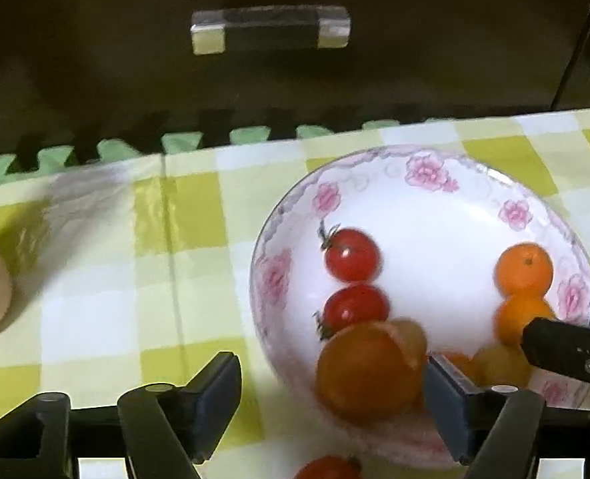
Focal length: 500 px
need distance the yellow-green checked cloth at x=103, y=280 to the larger orange-red tomato at x=367, y=371
(in cm)

15.7

Depth ordering question: the yellow-green checked cloth at x=103, y=280 in front of the larger orange-red tomato at x=367, y=371 relative to the camera?

no

Between the spot at x=406, y=186 and the spot at x=326, y=137, how far is it, in cm?

7.4

Which one's further back, the spot at x=472, y=396 or the spot at x=406, y=186?

spot at x=406, y=186

At what distance from the camera does the spot at x=12, y=345 appear, in cm?

23.5

Tell me the distance between the camera and the spot at x=136, y=90. (in cm)

29.9

Okay, the spot at x=326, y=137 versus the spot at x=157, y=428: which one's closer to the camera?

spot at x=157, y=428

